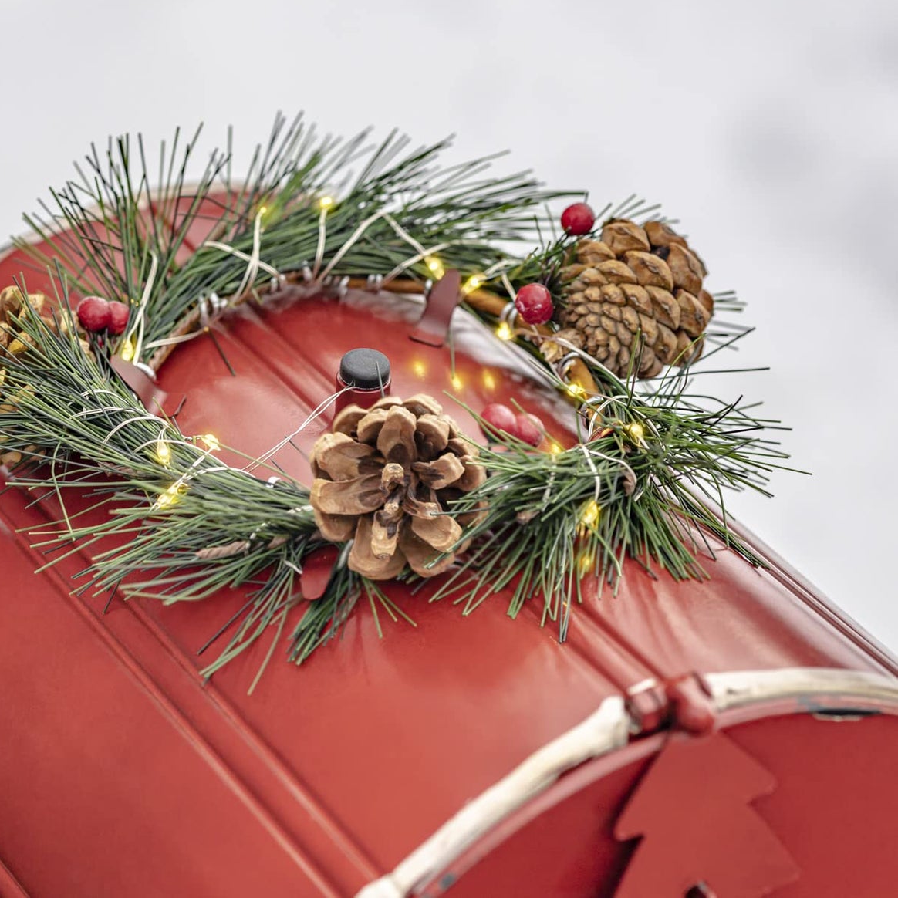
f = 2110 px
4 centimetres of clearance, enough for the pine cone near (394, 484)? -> no
